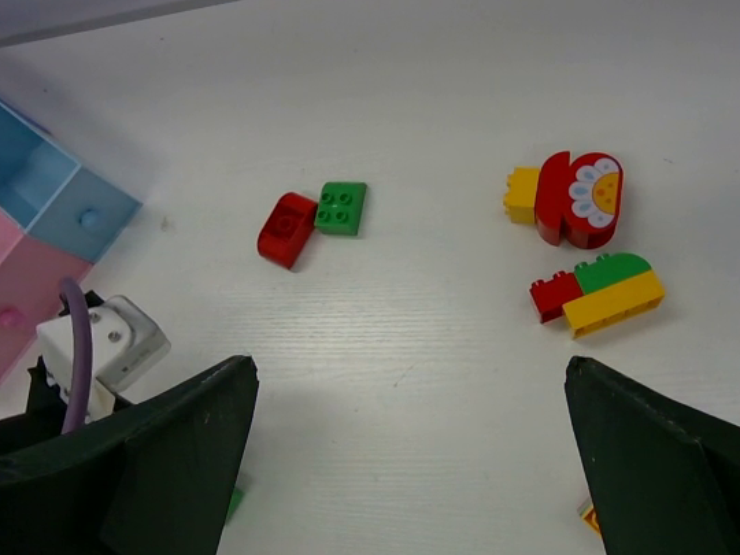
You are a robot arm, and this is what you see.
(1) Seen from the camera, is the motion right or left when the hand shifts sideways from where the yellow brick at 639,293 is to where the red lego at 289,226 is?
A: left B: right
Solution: A
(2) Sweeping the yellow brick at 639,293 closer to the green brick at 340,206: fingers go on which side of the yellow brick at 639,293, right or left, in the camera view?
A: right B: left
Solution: A
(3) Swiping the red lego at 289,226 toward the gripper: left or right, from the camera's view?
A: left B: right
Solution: B
